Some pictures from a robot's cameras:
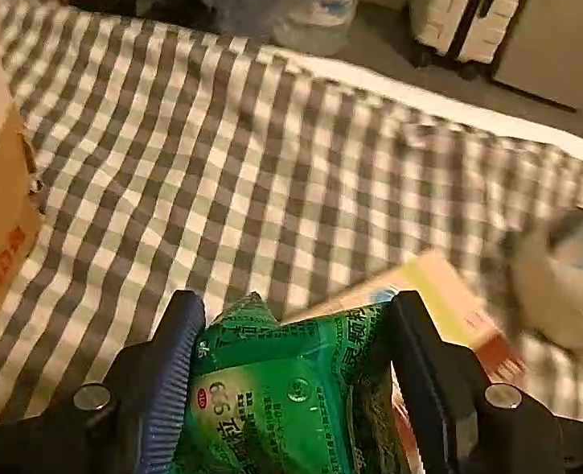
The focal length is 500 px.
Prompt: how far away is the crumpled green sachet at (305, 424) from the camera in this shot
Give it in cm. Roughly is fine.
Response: 9 cm

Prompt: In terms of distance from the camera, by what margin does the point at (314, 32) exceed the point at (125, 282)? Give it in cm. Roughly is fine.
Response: 113 cm

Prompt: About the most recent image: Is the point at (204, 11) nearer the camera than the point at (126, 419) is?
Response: no

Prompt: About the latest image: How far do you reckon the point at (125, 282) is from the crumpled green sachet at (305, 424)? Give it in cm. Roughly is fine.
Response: 14 cm

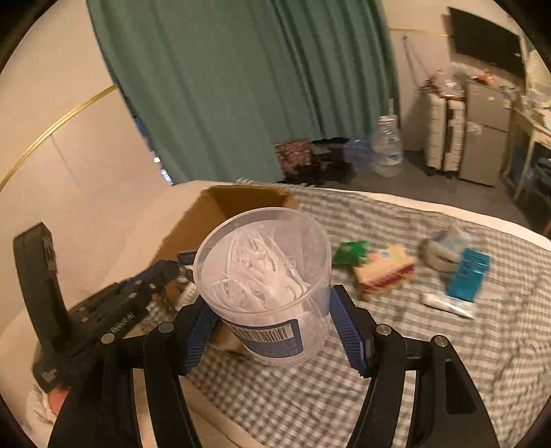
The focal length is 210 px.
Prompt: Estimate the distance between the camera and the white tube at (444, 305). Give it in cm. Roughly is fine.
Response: 26 cm

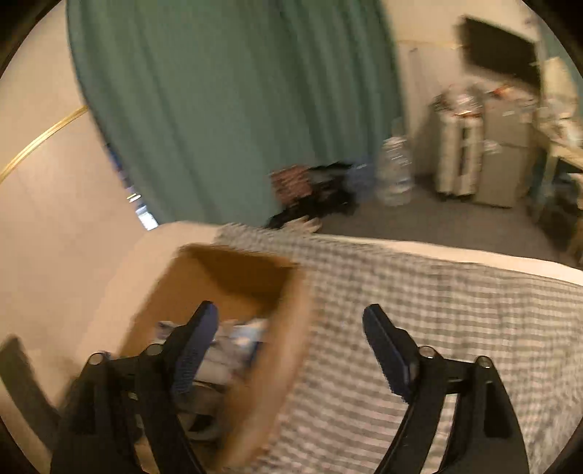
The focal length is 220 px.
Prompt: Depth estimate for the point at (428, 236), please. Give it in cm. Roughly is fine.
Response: 118 cm

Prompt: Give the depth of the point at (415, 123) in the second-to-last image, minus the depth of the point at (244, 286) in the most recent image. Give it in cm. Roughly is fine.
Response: 98 cm

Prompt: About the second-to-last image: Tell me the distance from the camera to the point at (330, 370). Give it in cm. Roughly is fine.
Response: 28 cm

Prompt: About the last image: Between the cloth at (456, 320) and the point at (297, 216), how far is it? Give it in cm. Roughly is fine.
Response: 135 cm

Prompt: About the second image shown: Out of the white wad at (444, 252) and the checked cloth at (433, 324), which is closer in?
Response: the checked cloth

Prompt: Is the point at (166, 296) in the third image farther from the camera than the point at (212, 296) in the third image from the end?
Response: yes

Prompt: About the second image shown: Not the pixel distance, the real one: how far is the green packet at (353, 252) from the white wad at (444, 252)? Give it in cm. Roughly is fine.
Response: 18 cm

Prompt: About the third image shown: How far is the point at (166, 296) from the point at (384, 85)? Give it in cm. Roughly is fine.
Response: 192 cm

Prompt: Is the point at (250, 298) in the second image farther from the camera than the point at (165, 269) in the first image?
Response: no

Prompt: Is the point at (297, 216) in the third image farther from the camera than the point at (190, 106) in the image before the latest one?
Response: yes

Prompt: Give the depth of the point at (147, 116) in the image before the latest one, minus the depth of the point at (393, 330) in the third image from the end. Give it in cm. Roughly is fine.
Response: 63 cm

